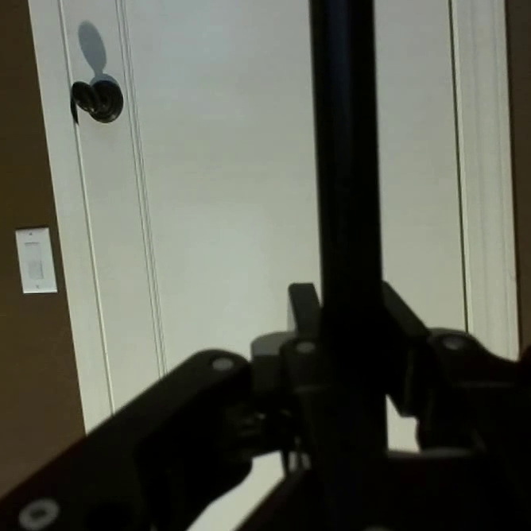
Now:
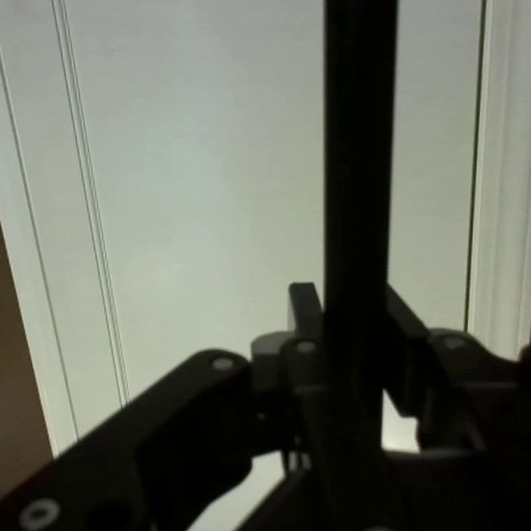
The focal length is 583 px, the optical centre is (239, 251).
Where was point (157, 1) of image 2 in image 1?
[216, 129]
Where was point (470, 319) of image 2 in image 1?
hidden
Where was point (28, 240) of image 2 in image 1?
[91, 321]
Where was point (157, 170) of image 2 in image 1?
[211, 255]
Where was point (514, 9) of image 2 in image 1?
[477, 129]
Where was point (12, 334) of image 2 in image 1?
[66, 410]
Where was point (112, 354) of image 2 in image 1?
hidden
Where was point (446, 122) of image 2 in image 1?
[437, 206]
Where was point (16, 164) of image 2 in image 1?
[87, 256]
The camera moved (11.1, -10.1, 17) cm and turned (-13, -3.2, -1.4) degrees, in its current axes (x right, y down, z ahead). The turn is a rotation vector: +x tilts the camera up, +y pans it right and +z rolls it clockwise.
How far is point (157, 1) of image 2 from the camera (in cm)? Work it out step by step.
Same point in image 1: (216, 129)
Lens distortion: small
Without the rotation = (216, 129) rotated by (13, 3.2, 1.4) degrees = (253, -19)
Disparity in x = 253 - 157 = 96 px
Pixels from centre = 253 - 239 = 14 px
Depth = (focal length * move right - pixels from centre * move ahead) / disparity = (583 * 11.1 - 14 * 17) / 96 = (6471.3 - 238) / 96 = 6233.3 / 96 = 64.9 cm
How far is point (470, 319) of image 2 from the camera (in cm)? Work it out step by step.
Same point in image 1: hidden, so can't triangulate
Depth: about 60.8 cm
